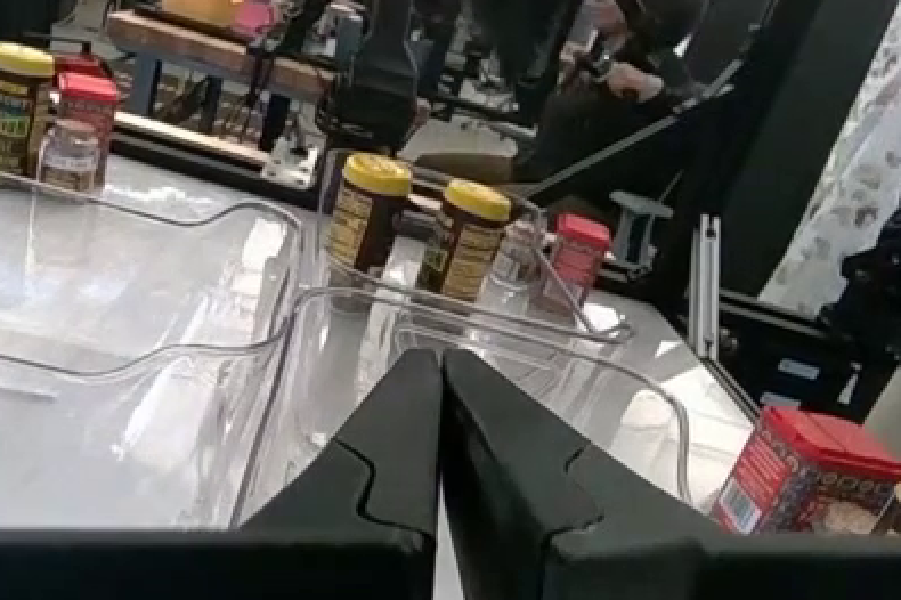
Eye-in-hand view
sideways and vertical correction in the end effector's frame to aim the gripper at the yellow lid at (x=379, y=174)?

Left 1.0 centimeters; down 7.1 centimeters.

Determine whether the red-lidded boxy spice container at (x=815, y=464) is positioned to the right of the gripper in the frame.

Yes.

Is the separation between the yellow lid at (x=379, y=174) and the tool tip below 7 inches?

No.

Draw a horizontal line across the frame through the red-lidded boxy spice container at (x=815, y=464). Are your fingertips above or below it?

Above.

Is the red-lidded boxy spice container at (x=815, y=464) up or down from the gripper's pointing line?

Down.

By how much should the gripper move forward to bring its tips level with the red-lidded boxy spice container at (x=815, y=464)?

21.9 centimeters.

